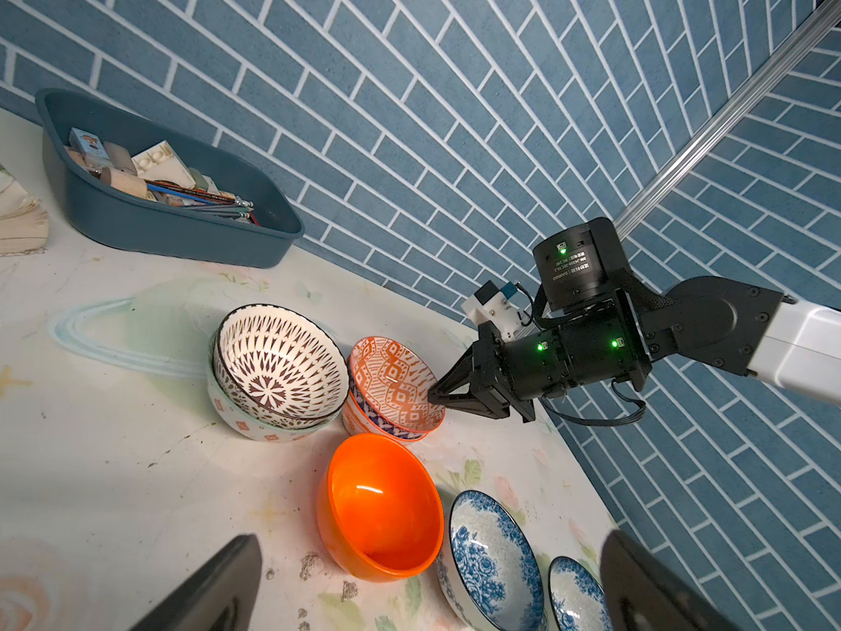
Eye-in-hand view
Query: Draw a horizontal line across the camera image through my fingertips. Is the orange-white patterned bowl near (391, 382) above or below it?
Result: Above.
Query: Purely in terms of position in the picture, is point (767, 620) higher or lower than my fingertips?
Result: Lower.
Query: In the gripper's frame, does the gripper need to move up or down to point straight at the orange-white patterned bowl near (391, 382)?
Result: Down.
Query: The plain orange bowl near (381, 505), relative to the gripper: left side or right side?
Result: Left.
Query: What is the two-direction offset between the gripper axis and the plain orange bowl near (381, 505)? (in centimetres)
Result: Left: 4.3 centimetres, then down: 18.4 centimetres.
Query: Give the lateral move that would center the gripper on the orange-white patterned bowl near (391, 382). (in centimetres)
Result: Left: 4.2 centimetres.
